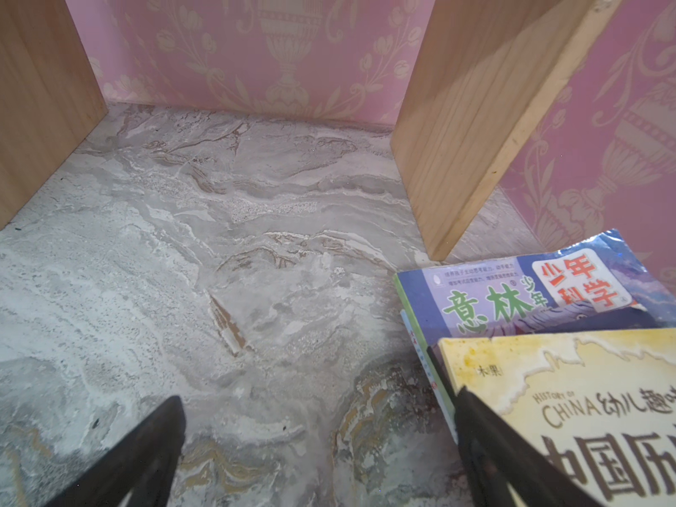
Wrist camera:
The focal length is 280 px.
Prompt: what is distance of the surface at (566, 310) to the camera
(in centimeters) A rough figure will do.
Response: 22 centimeters

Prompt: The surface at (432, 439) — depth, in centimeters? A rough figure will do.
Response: 19 centimeters

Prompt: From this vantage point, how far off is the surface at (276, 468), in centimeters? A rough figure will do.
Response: 16 centimeters

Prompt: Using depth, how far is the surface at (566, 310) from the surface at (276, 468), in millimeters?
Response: 221 millimeters

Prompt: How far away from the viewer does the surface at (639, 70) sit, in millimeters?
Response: 289 millimeters

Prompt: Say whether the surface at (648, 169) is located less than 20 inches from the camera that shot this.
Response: Yep

